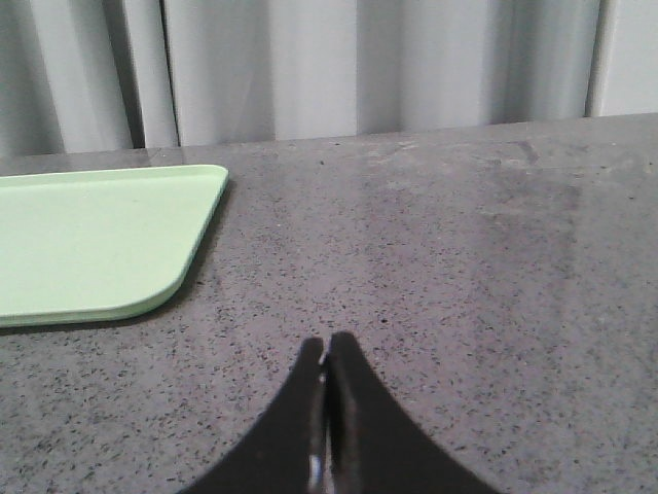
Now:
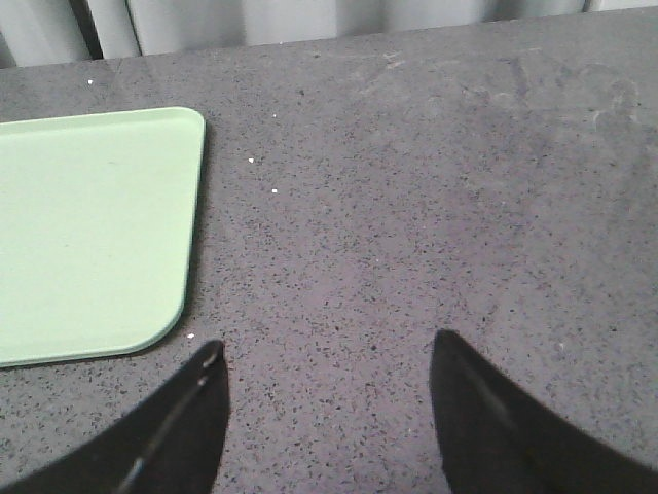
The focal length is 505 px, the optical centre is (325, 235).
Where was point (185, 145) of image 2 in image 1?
[207, 191]
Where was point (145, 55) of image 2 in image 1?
[182, 146]
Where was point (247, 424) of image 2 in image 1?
[233, 379]
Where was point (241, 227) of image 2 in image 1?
[251, 240]
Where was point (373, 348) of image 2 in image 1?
[384, 321]
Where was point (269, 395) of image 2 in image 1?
[263, 356]
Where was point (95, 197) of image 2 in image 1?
[112, 221]
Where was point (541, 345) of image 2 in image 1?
[576, 319]
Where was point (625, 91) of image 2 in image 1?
[635, 156]
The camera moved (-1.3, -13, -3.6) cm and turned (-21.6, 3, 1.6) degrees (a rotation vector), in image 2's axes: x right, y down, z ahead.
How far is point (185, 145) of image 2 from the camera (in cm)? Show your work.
Same point in image 1: (207, 191)
Lens distortion: small
With the camera's turn undone = (207, 191) rotated by (21.6, -3, -1.6) degrees = (159, -16)
Shift in y = -16 - 145 = -161 px
Pixels from centre = -16 - 235 = -251 px
Depth = (focal length * move down - pixels from centre * move ahead) / shift = (505 * (-13) - (-251) * (-3.6)) / (-161) = (-6565 - 903.6) / (-161) = -7468.6 / (-161) = 46.4 cm
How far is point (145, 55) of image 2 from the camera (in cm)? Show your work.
Same point in image 1: (182, 146)
Lens distortion: small
With the camera's turn undone = (182, 146) rotated by (21.6, -3, -1.6) degrees = (122, -74)
Shift in y = -74 - 55 = -129 px
Pixels from centre = -74 - 235 = -309 px
Depth = (focal length * move down - pixels from centre * move ahead) / shift = (505 * (-13) - (-309) * (-3.6)) / (-129) = (-6565 - 1112.4) / (-129) = -7677.4 / (-129) = 59.5 cm
